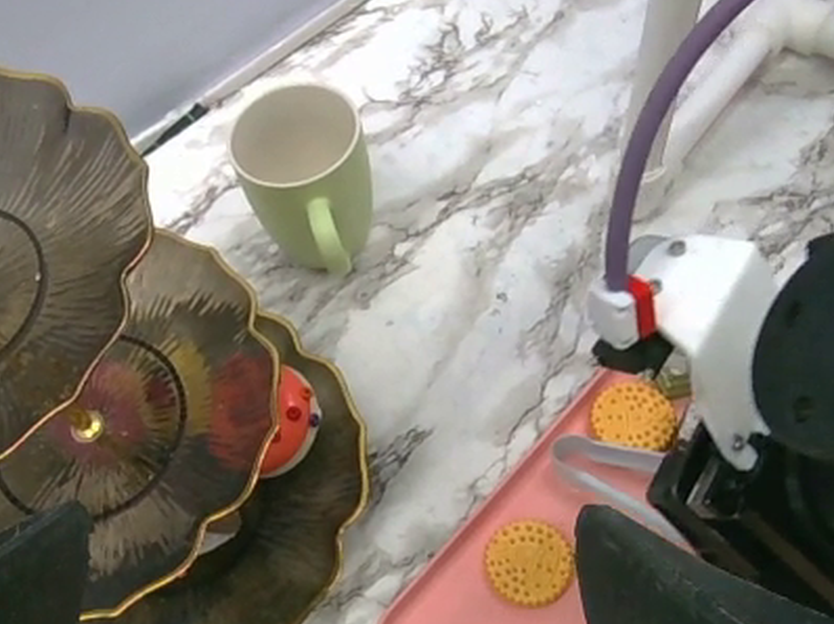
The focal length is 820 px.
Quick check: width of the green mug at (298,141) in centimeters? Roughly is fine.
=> about 8 centimetres
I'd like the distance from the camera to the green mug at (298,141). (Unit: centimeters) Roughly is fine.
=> about 52 centimetres
